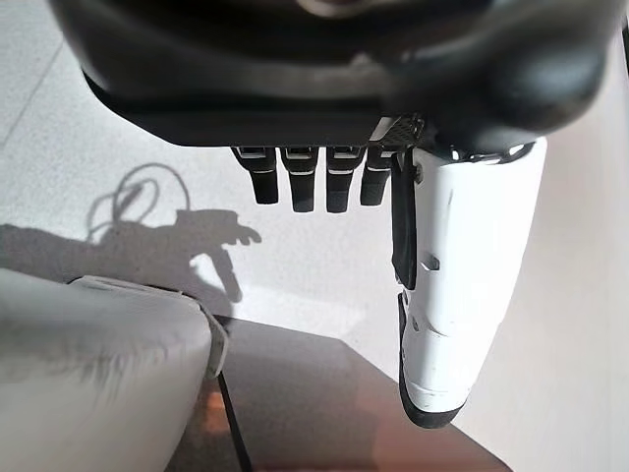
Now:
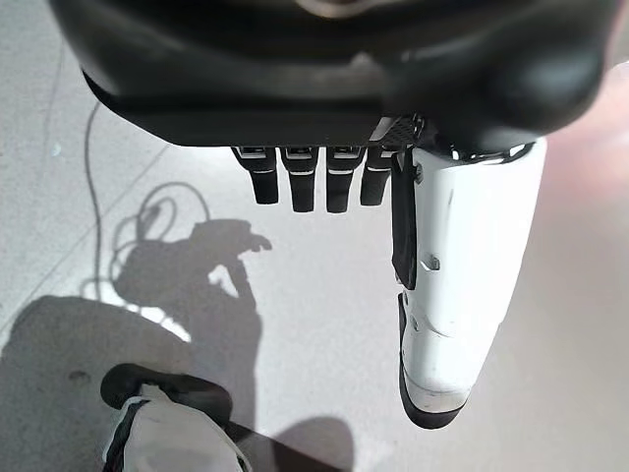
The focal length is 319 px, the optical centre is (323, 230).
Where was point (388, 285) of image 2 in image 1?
hidden
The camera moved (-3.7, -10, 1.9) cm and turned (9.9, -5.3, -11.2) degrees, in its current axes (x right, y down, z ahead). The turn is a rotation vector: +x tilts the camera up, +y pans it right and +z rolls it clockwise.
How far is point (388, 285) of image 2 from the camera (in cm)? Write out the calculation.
Same point in image 1: hidden, so can't triangulate
Estimated depth ≈ 65.6 cm
